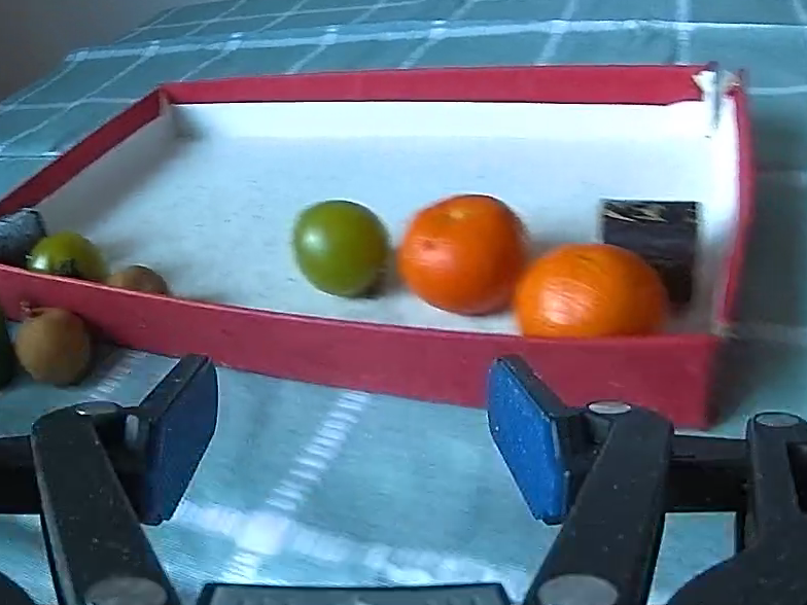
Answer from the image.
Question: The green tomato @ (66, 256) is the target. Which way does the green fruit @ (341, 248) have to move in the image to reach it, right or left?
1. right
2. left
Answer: 2

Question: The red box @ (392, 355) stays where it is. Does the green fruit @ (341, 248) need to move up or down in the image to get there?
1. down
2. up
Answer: 1

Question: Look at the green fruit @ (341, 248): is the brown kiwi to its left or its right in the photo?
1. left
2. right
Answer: 1

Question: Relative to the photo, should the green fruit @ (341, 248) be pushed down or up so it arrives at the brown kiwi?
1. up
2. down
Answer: 2

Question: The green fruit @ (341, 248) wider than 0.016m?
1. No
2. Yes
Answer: 2

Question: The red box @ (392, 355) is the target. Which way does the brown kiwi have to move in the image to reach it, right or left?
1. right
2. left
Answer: 1

